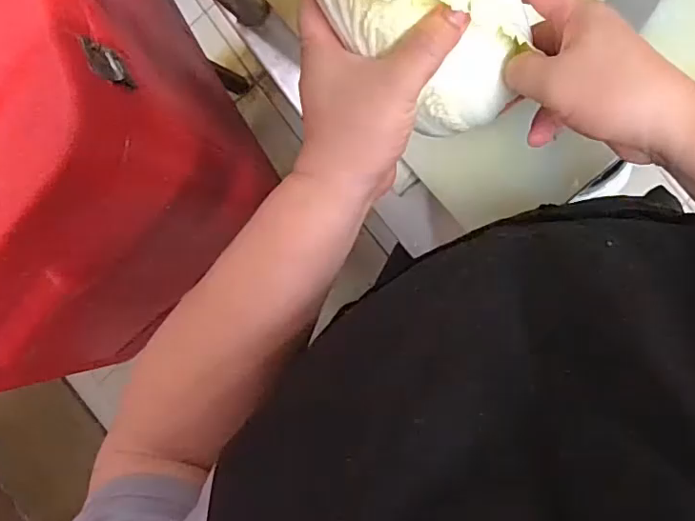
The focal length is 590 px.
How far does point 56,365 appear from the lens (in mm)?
708

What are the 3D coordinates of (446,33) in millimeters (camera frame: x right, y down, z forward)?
(48, -118, 287)

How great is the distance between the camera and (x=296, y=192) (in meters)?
0.318

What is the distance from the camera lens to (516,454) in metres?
0.177

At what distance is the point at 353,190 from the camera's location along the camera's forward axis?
320 mm

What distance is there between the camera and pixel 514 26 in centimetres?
29.6

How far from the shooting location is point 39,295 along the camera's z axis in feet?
1.762

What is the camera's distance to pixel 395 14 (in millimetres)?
293

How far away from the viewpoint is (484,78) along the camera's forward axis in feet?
1.023

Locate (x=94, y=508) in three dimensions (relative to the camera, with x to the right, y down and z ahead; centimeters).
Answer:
(-13.2, 12.1, 25.5)

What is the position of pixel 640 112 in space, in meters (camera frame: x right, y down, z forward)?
(0.142, -0.074, 0.257)

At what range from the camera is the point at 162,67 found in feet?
2.213
